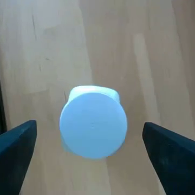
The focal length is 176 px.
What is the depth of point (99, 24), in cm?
18.6
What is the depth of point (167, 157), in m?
0.082
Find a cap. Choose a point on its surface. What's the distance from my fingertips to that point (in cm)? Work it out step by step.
Where the fingertips would meet: at (90, 129), depth ≈ 11.0 cm
Cap: at (93, 122), depth ≈ 9.9 cm
Forward = object depth - fingertip depth = 9.9 - 11.0 = -1.1 cm
Right of the fingertips ≈ 0.0 cm
Down from the fingertips ≈ -0.6 cm
Straight-line distance = √(forward² + right² + down²) = √((-1.1)² + 0.0² + (-0.6)²) = 1.3 cm
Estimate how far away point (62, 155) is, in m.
0.184
